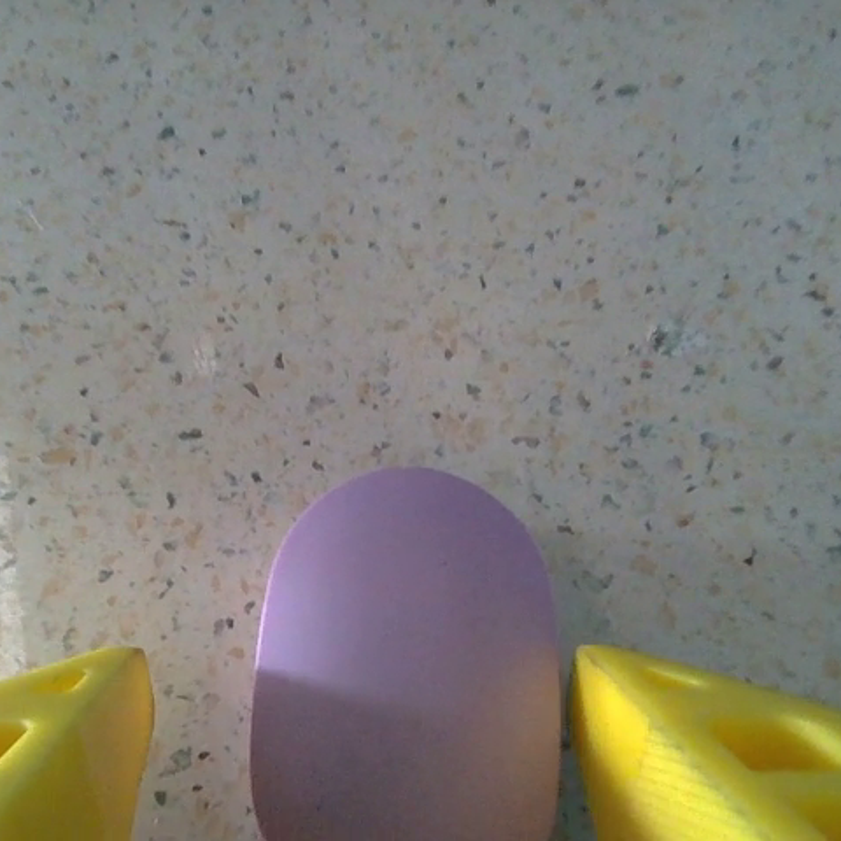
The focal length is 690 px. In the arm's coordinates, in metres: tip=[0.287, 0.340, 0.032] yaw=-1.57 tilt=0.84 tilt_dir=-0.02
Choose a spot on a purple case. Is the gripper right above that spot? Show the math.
Purple case: pixel (407, 649)
Where the gripper would land: (357, 682)
Offset right in the picture ≈ 0.006 m
Offset up in the picture ≈ 0.003 m
Picture right, in the arm's axes = (cos(yaw), sin(yaw)) = (cos(-1.57), sin(-1.57)) = (0.001, -1.000)
Picture up, in the arm's axes = (-sin(yaw), cos(yaw)) = (1.000, 0.001)
Move = offset right · picture right + offset up · picture up = 0.006 · (0.001, -1.000) + 0.003 · (1.000, 0.001) = (0.003, -0.006) m
New position = tip + move = (0.287, 0.340) + (0.003, -0.006) = (0.290, 0.334) m
Length of the move = √(0.003² + (-0.006)²) = 0.007 m
Lined up (within 0.02 m)? 0.007 < 0.02, so yes
